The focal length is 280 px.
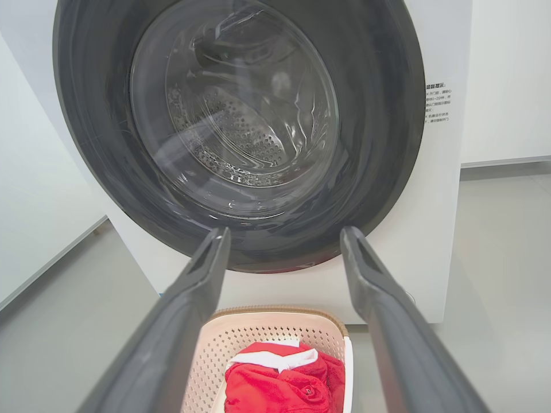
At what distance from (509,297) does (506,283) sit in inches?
1.77

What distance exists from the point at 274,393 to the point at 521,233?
720mm

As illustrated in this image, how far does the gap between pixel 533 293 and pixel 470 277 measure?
0.12 meters

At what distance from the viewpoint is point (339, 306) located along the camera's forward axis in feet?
1.72

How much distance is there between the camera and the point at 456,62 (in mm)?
316

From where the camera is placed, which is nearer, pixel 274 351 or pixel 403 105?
pixel 403 105

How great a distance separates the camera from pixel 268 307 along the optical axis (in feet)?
1.65

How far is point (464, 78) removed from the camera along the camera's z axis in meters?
0.32

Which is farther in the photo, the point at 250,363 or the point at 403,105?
the point at 250,363

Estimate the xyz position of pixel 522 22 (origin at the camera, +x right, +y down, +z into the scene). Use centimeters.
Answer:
(63.5, -47.8, 69.4)

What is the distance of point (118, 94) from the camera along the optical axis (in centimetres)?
40.9

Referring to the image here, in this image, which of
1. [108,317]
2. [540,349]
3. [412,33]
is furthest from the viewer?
[108,317]

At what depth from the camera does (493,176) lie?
951 millimetres

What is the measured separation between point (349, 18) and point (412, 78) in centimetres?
9.3

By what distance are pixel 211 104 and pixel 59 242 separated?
94.4 centimetres

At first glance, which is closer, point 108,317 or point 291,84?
point 291,84

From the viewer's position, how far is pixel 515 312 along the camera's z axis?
1.606 ft

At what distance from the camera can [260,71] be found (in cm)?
39.3

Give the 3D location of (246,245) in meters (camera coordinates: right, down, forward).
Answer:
(-0.047, 0.063, 0.462)

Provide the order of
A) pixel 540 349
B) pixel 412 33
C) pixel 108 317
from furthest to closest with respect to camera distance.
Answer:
1. pixel 108 317
2. pixel 540 349
3. pixel 412 33

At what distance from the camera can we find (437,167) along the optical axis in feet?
1.23

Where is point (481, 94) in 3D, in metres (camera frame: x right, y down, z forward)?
(0.595, -0.325, 0.793)

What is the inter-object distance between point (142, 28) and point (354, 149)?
0.977 ft
